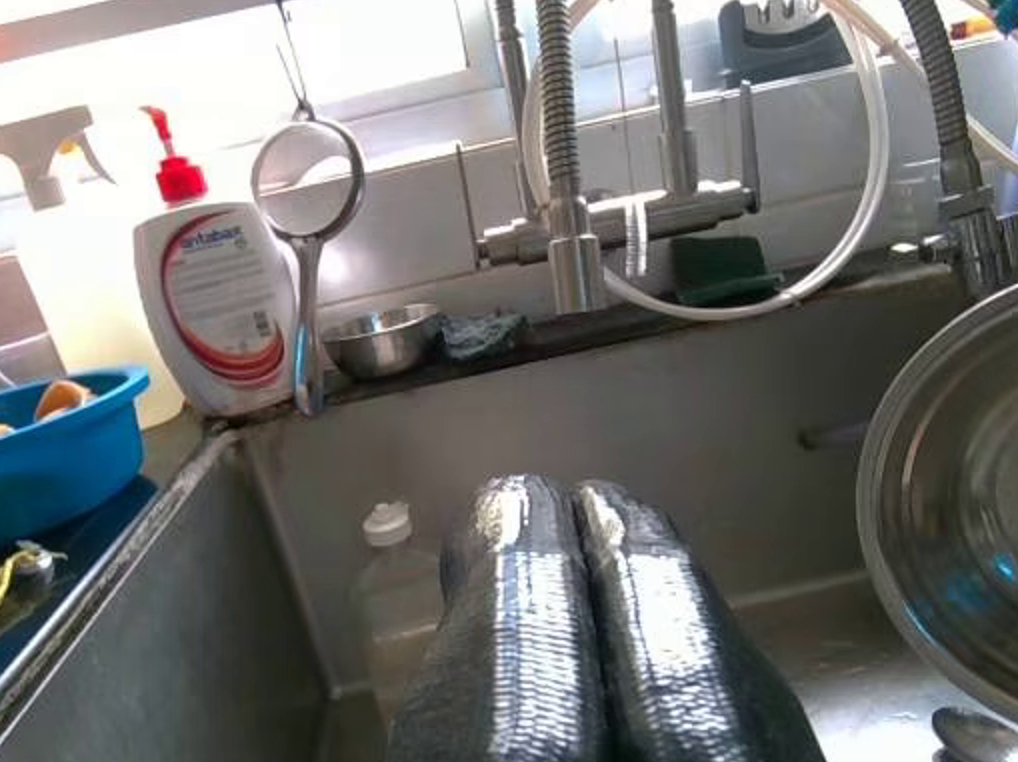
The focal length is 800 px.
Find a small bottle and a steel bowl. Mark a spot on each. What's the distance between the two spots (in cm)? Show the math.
Small bottle: at (213, 277), depth ≈ 49.9 cm
Steel bowl: at (387, 343), depth ≈ 52.3 cm
Offset in the image plane ≈ 11.3 cm
Depth offset = 52.3 - 49.9 = 2.4 cm
Straight-line distance = √(offset in the image plane² + depth offset²) = √(11.3² + 2.4²) = 11.6 cm
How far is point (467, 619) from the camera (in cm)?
6.7
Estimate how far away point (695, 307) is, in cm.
52.6
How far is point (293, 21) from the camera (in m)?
0.53
